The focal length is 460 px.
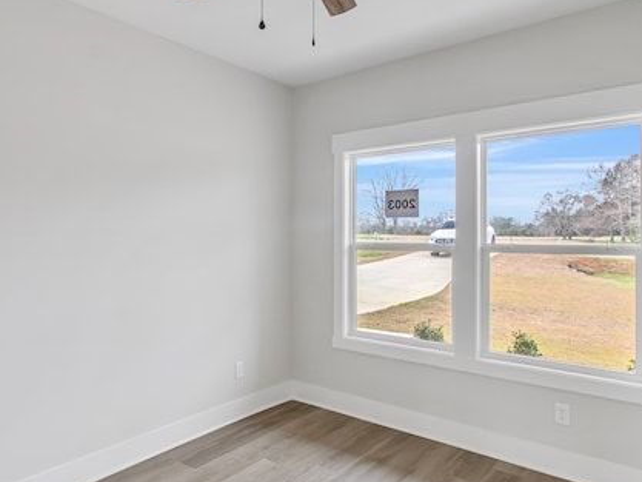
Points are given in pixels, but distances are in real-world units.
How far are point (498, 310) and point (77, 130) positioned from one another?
9.50 feet

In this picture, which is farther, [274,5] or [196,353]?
[196,353]

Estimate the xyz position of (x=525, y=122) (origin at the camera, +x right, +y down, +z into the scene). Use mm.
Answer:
(1283, -752, 3020)

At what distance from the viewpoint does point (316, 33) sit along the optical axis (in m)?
3.01

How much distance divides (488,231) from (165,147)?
2.28 m

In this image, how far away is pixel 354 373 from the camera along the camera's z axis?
12.4 feet

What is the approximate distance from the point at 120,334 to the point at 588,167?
3.05m

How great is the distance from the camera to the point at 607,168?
2877mm

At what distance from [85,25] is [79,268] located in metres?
1.42

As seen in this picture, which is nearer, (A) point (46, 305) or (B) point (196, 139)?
(A) point (46, 305)

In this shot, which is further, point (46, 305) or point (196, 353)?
point (196, 353)

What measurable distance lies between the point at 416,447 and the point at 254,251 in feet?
6.15

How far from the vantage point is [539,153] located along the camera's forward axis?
308cm

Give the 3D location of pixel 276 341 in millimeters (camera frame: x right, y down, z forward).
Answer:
(-402, 875, 4017)

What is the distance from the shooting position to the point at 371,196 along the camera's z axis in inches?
152

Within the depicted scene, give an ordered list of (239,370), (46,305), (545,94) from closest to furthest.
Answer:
(46,305)
(545,94)
(239,370)

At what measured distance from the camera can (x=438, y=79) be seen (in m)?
3.36

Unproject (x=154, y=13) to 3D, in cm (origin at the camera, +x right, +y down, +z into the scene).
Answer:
(-100, -137, 267)

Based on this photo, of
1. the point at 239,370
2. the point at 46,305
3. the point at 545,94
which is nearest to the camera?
the point at 46,305

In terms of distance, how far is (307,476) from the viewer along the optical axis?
2.78 m

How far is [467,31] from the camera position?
3.06 meters

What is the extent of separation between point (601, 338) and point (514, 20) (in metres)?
1.99

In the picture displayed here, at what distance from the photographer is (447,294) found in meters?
3.44
